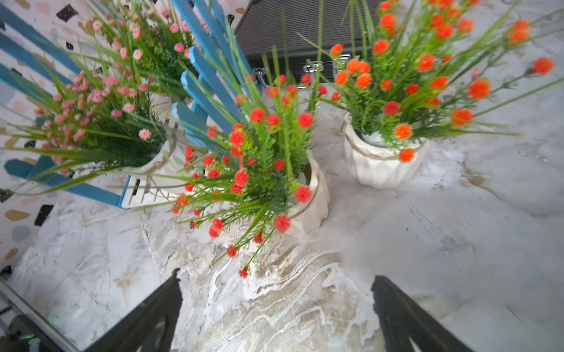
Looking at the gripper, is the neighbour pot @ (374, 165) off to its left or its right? Right.
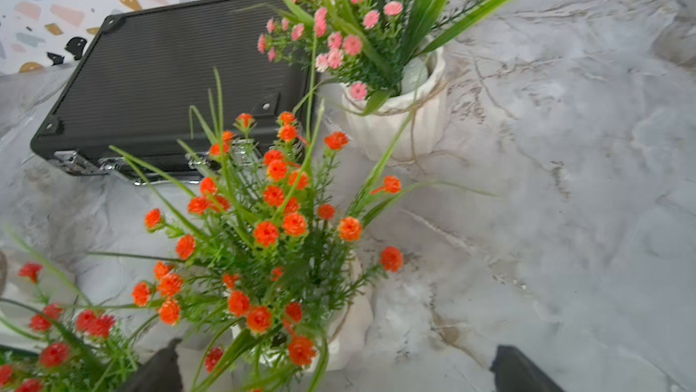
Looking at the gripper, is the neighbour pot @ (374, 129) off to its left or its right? Right.
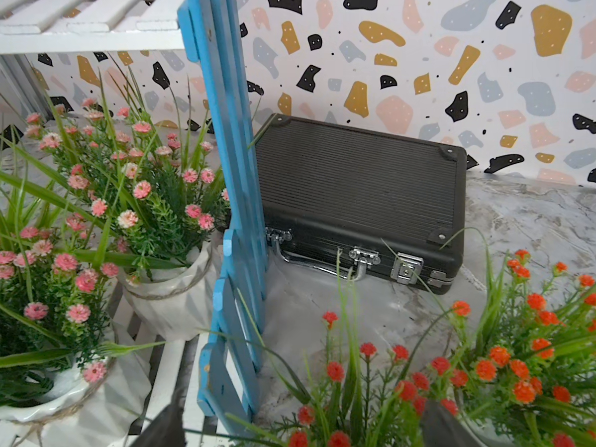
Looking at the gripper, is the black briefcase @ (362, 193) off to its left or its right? Right.
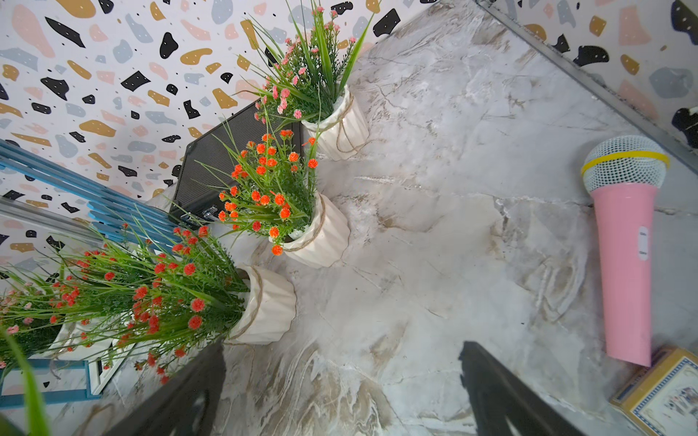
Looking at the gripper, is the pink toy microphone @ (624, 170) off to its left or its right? Right.
